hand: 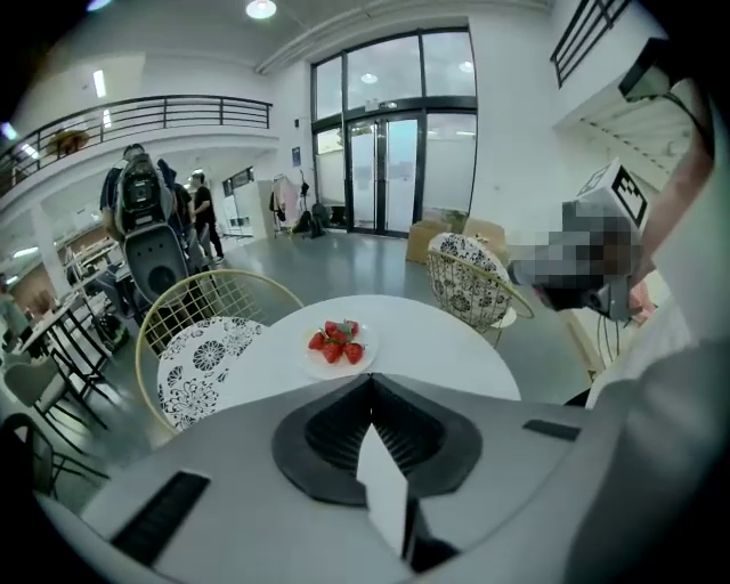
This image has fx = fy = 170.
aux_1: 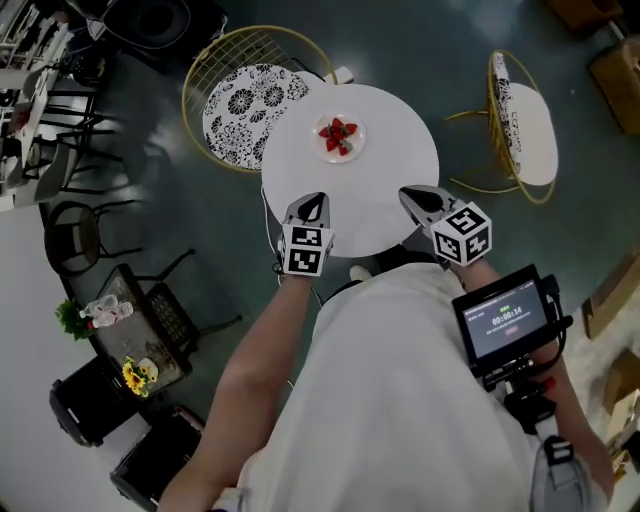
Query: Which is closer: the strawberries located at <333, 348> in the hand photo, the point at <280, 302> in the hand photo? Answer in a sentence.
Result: The strawberries located at <333, 348> in the hand photo and the point at <280, 302> in the hand photo differ in depth, and the closer of them is the strawberries located at <333, 348> in the hand photo.
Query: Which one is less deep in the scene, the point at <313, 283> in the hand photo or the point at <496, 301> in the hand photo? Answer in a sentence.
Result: Between the point at <313, 283> in the hand photo and the point at <496, 301> in the hand photo, the one that comes first in depth is the point at <496, 301> in the hand photo.
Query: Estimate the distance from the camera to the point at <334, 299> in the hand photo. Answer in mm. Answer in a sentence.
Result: The z-distance from the camera to the point at <334, 299> in the hand photo is 448 millimetres.
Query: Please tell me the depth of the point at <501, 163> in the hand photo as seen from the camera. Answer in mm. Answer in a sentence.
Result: The distance from the camera to the point at <501, 163> in the hand photo is 1898 millimetres.
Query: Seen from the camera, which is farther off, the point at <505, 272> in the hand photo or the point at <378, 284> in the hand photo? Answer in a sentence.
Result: Seen from the camera, of the point at <505, 272> in the hand photo and the point at <378, 284> in the hand photo the further one is the point at <378, 284> in the hand photo.
